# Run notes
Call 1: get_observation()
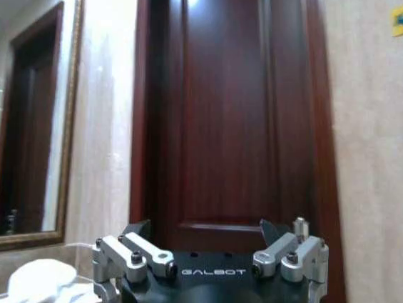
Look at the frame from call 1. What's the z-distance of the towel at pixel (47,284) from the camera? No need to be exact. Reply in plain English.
In camera coordinates, the towel at pixel (47,284) has a depth of 33 in.
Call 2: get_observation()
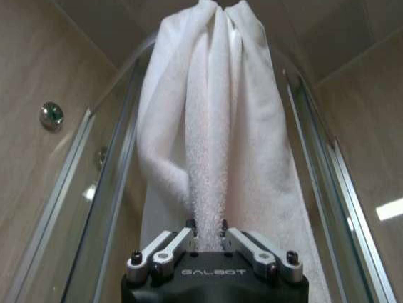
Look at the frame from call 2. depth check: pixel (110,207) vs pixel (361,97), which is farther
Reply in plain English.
Seen from the camera, of pixel (110,207) and pixel (361,97) the further one is pixel (361,97).
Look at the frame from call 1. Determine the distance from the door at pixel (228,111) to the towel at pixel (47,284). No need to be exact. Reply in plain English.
Between the door at pixel (228,111) and the towel at pixel (47,284), the distance is 33 in.
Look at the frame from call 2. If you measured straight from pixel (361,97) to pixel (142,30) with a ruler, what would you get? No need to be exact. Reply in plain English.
Measured point to point, pixel (361,97) and pixel (142,30) are 46 in apart.
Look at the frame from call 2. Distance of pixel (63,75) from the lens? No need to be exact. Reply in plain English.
The z-distance from the camera to pixel (63,75) is 43 in.
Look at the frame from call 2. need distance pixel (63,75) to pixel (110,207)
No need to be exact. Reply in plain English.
The Euclidean distance from pixel (63,75) to pixel (110,207) measures 32 in.
